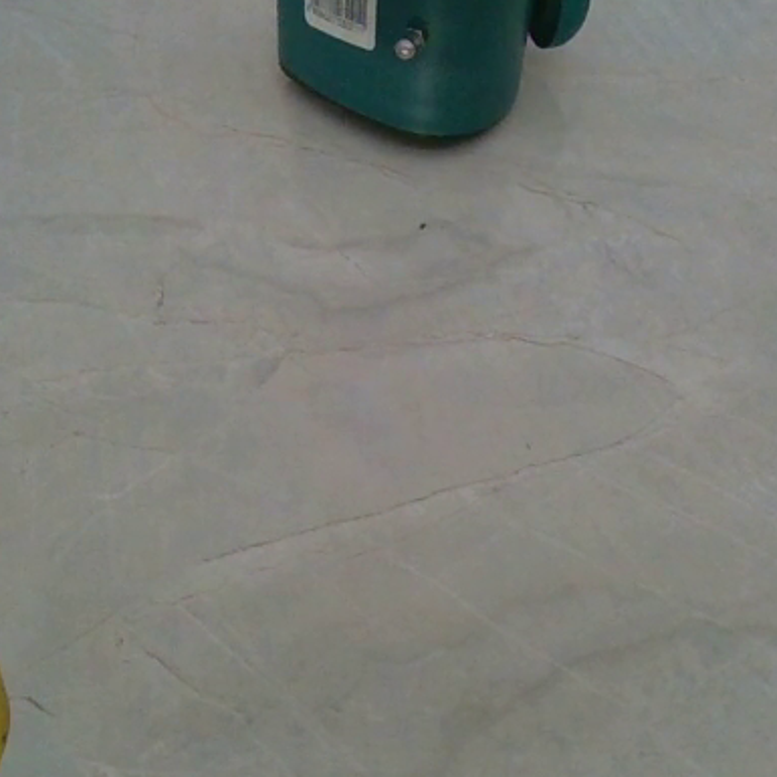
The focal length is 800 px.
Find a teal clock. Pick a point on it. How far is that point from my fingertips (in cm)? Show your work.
Where the fingertips would meet: pixel (401, 688), depth ~ 9.3 cm
Teal clock: pixel (416, 13), depth ~ 22.4 cm
Ahead = object depth - fingertip depth = 22.4 - 9.3 = 13.1 cm
Right of the fingertips ~ 0.6 cm
Down from the fingertips ~ -14.2 cm
Total distance = sqrt(ahead**2 + right**2 + down**2) = sqrt(13.1**2 + 0.6**2 + (-14.2)**2) = 19.3 cm
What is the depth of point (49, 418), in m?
0.190
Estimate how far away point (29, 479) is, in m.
0.179
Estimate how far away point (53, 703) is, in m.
0.148
